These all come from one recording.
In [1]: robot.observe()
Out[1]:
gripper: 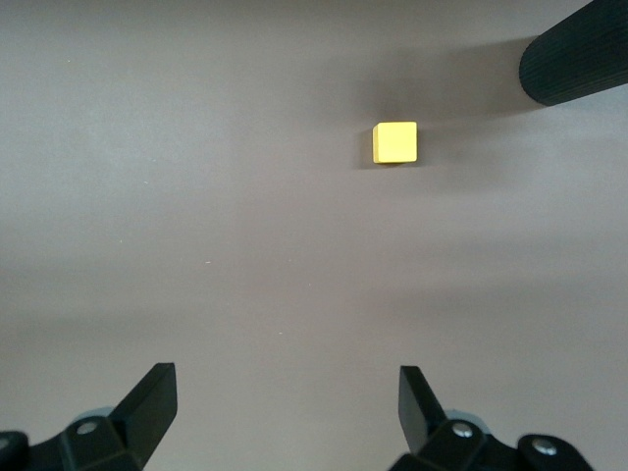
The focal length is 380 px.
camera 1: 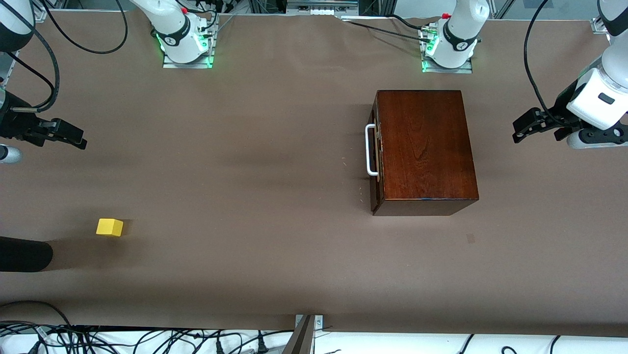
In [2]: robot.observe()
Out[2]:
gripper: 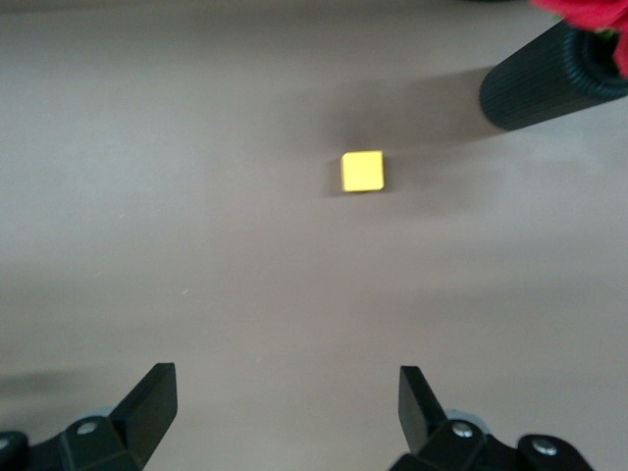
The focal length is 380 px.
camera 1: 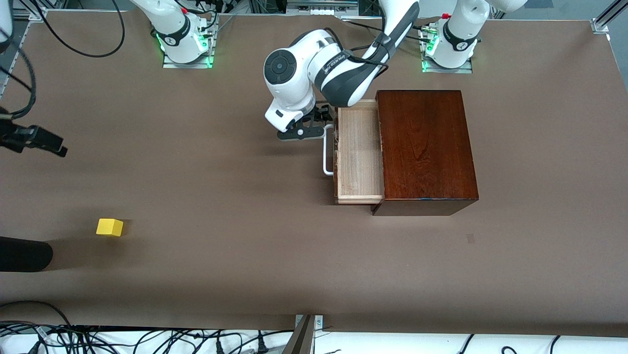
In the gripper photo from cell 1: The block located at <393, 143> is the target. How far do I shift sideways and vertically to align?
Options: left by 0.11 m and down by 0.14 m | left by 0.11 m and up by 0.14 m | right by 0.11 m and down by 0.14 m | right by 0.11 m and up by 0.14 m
right by 0.11 m and up by 0.14 m
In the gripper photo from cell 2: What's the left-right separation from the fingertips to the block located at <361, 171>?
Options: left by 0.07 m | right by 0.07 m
right by 0.07 m
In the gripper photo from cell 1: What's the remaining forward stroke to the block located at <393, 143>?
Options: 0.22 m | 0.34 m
0.34 m
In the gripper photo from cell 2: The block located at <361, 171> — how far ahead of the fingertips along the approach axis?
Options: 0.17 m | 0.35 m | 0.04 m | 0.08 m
0.35 m
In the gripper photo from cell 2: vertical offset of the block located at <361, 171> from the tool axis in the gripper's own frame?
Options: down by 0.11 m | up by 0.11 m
up by 0.11 m
